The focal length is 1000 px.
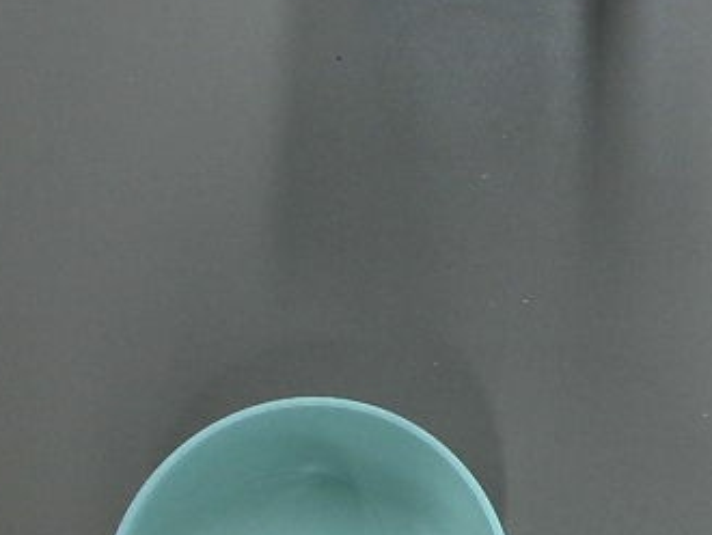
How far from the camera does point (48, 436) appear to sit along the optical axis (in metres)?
0.407

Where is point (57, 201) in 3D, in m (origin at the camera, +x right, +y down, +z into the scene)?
(-0.119, -0.027, 0.421)

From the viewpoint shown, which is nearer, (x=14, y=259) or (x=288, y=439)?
(x=288, y=439)

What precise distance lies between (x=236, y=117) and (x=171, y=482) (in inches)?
5.94

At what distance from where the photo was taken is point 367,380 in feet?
1.300

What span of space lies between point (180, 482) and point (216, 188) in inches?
4.80

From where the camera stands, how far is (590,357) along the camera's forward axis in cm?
38.7

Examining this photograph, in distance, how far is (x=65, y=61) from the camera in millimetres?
429

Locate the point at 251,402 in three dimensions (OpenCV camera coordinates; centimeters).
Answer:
(-4.0, 5.3, 40.0)

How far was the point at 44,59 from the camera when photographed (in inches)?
16.95

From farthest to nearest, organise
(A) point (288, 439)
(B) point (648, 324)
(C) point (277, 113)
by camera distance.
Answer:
(C) point (277, 113) > (B) point (648, 324) > (A) point (288, 439)

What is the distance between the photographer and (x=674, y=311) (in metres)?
0.385

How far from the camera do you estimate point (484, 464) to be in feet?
1.268

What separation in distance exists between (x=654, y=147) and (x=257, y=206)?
0.163 metres

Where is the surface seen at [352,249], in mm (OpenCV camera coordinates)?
(-1, -7, 404)

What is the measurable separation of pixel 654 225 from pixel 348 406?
0.481ft

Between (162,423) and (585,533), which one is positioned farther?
(162,423)

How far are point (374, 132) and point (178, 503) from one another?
6.35 inches

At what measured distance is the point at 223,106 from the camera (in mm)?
419

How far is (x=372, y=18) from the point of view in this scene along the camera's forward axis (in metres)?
0.417

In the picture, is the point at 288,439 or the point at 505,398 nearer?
the point at 288,439

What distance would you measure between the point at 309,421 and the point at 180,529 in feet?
0.198

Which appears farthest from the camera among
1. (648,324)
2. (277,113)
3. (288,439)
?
(277,113)
